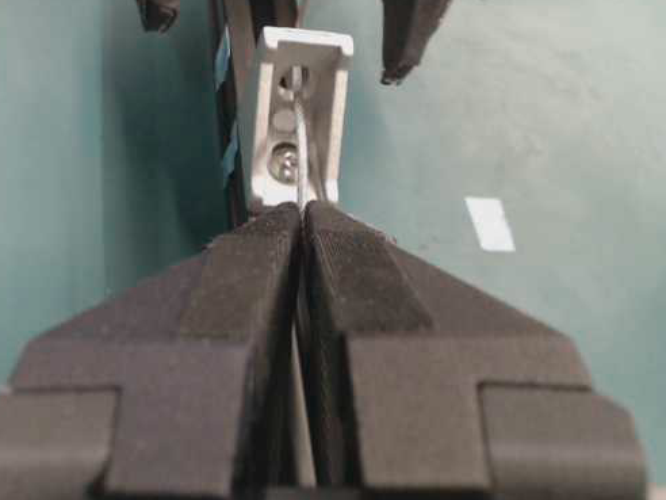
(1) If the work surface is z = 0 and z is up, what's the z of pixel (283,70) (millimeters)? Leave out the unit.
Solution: 54
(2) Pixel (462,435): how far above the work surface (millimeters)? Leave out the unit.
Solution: 128
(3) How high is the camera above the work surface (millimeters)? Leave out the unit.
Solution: 180
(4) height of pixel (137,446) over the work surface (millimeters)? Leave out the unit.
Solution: 124
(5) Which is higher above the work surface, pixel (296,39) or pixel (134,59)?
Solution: pixel (296,39)
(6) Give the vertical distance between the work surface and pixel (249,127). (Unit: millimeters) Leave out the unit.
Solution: 43
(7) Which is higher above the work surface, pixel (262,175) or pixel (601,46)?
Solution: pixel (262,175)
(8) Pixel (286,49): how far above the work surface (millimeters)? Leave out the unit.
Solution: 61
